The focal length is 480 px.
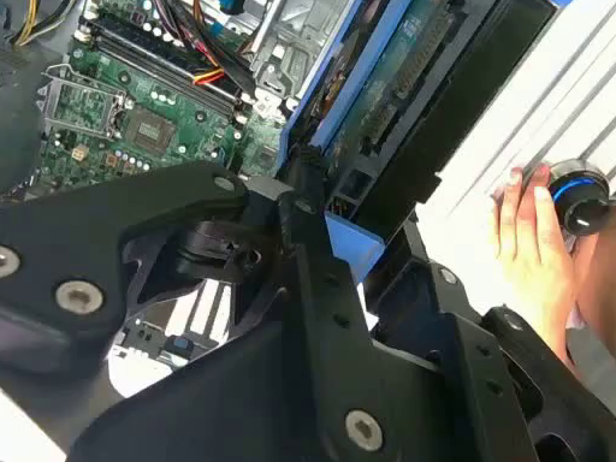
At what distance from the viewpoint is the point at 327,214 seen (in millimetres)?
123

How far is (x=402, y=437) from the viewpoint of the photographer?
67 mm

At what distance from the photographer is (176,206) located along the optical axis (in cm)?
9.2

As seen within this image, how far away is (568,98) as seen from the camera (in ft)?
1.46

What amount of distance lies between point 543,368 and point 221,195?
0.08m

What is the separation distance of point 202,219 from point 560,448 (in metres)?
0.08

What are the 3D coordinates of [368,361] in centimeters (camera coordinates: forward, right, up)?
(7.4, 0.9, -2.0)

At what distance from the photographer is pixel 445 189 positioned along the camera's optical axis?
1.651 ft

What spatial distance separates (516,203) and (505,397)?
446 millimetres

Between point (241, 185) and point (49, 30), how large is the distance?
1.343ft

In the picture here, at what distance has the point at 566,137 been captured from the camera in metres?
0.47

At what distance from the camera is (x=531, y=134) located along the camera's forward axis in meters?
0.47

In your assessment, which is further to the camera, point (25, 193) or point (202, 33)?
point (25, 193)

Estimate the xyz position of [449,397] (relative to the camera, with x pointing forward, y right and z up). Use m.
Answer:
(0.083, 0.025, -0.029)

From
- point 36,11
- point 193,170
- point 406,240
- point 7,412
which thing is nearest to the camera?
point 7,412

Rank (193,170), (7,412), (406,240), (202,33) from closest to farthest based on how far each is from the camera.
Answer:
(7,412)
(193,170)
(406,240)
(202,33)

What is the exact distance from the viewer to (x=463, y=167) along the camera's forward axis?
19.25 inches

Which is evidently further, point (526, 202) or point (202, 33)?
point (526, 202)

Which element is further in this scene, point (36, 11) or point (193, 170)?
point (36, 11)

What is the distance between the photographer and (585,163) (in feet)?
1.55

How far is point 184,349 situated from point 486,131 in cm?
36.4

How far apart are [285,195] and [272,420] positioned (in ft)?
0.21

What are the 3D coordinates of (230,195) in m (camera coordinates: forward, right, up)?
(0.109, -0.018, 0.008)
